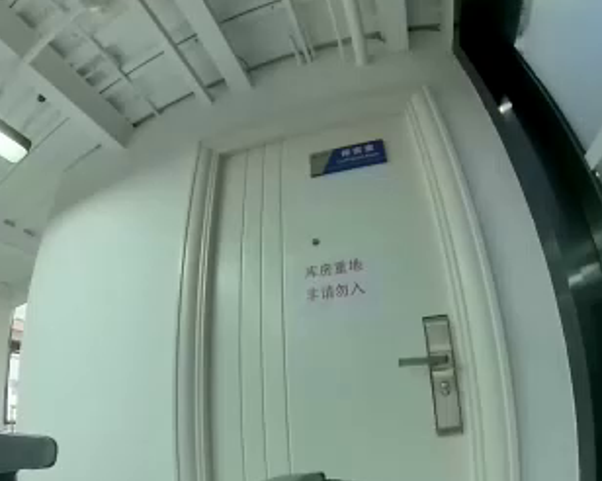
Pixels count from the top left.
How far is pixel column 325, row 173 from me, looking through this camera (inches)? 46.5 in
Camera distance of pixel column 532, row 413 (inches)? 20.9 in
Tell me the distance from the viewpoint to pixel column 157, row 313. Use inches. 40.8 in
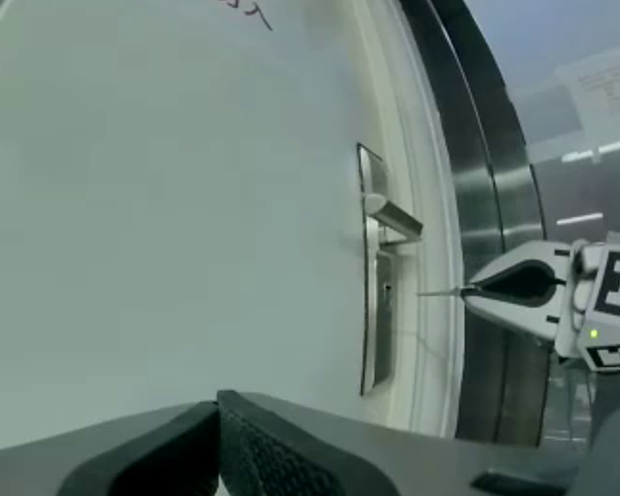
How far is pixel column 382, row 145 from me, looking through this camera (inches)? 19.3 in
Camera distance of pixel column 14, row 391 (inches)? 3.7 in
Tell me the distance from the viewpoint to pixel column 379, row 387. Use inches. 14.9 in
